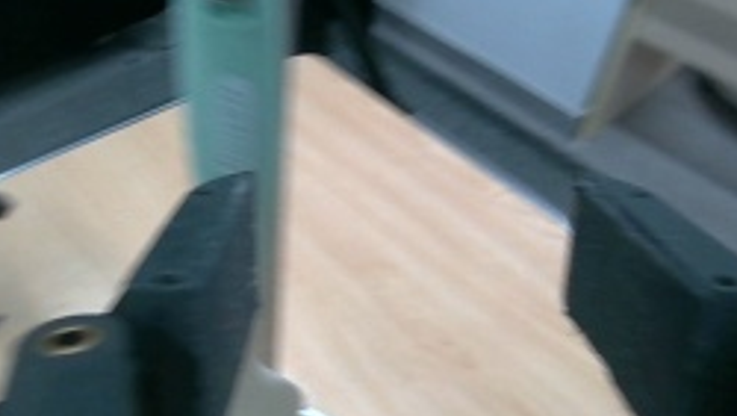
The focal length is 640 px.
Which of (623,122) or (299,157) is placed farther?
(623,122)

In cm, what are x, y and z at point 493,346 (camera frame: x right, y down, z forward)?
(10.0, 11.0, 51.8)

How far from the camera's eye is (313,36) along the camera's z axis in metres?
1.736

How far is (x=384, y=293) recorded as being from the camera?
1.784 ft

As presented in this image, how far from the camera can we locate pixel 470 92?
183.2 cm

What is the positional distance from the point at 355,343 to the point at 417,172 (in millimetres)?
213

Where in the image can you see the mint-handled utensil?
(228, 78)

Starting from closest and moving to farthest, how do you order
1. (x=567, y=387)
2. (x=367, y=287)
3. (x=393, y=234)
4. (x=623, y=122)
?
1. (x=567, y=387)
2. (x=367, y=287)
3. (x=393, y=234)
4. (x=623, y=122)

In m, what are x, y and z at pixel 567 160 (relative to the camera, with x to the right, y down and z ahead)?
(0.509, -0.122, 1.645)

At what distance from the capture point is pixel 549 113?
170.5cm

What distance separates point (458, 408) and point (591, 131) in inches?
53.68

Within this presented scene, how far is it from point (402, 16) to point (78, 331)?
1986 millimetres

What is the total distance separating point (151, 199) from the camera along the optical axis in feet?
1.938

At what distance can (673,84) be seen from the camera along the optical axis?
76.49 inches

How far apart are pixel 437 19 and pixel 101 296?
60.74 inches

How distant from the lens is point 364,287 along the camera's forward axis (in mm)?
545

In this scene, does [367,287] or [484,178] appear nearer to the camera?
[367,287]

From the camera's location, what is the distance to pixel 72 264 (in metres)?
0.530
